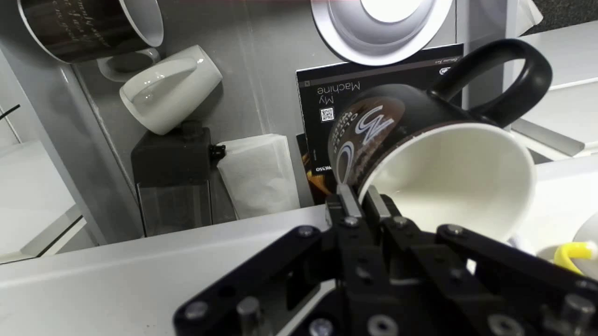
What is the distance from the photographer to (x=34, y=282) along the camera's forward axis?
29.4 cm

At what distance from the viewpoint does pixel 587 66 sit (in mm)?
533

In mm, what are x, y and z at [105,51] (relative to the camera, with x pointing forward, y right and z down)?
(337, -199, -122)

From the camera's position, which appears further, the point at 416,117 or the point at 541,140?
the point at 541,140

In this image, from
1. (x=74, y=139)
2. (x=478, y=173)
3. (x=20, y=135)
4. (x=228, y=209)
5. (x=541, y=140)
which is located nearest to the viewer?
(x=478, y=173)

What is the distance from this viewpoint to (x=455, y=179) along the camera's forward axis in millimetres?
202

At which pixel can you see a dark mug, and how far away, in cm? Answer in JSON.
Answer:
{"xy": [89, 28], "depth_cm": 31.1}

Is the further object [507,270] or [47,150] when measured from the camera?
[47,150]

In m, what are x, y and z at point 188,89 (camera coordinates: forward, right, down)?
(0.362, -0.120, -0.089)

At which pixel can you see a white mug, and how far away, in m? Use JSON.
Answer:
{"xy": [173, 88], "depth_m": 0.354}

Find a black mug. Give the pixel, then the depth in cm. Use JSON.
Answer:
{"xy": [434, 159], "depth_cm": 20.9}

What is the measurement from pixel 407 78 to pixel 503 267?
35.2 cm

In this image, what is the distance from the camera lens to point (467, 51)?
39.5 centimetres

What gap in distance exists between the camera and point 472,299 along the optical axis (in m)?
0.077

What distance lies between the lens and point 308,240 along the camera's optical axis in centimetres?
11.6

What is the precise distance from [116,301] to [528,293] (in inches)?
13.00

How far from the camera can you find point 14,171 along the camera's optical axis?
27.49 inches

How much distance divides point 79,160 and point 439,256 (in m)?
0.446

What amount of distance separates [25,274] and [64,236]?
11.7cm

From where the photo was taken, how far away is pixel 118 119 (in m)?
0.435
